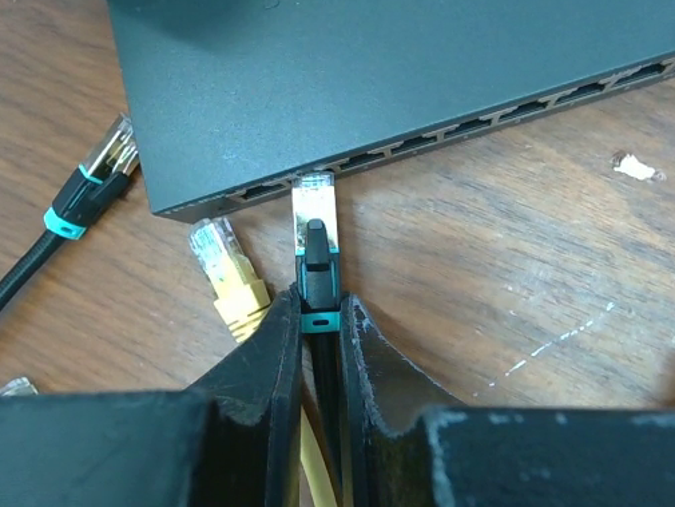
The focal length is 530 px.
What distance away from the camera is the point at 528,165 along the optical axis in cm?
14.7

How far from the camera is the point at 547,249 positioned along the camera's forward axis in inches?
5.71

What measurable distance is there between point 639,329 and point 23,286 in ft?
0.623

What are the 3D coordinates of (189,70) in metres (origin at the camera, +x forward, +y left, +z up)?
(0.139, 0.040, 0.049)

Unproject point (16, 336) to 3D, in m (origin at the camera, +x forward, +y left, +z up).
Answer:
(0.175, 0.109, -0.028)

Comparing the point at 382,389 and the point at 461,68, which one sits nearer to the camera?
the point at 382,389

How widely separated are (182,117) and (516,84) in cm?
8.5

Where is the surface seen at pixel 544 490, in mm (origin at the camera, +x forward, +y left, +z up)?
(32, -12, -14)

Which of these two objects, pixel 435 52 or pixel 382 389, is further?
pixel 435 52

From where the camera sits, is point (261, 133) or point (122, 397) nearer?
point (122, 397)

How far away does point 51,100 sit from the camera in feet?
0.581

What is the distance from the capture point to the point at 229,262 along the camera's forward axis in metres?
0.152

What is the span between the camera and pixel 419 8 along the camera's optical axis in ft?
0.425

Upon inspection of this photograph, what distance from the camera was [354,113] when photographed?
0.131 metres

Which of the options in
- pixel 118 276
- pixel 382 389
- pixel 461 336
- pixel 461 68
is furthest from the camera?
pixel 118 276

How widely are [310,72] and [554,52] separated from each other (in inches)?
2.32

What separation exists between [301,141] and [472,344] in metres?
0.073

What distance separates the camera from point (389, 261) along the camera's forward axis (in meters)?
0.153

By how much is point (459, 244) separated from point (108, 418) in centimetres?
12.7

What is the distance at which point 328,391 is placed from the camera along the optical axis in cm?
14.2

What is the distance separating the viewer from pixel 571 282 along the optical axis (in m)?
0.144

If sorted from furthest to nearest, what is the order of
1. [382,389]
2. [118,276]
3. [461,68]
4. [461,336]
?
[118,276], [461,336], [461,68], [382,389]
